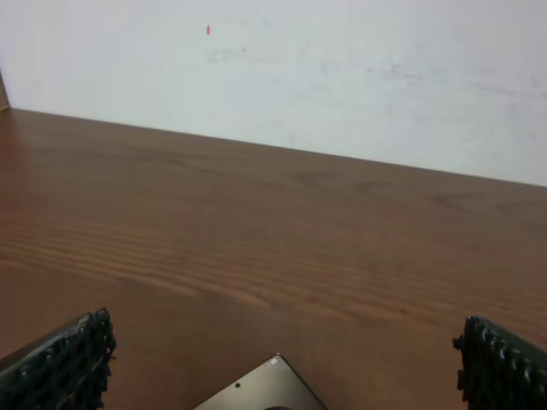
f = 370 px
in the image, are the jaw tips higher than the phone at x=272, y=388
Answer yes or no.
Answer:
Yes
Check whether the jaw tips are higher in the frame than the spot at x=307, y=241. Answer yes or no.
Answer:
No
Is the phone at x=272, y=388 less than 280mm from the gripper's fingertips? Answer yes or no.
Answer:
Yes
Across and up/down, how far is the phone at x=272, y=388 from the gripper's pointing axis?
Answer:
Left by 14mm, down by 149mm
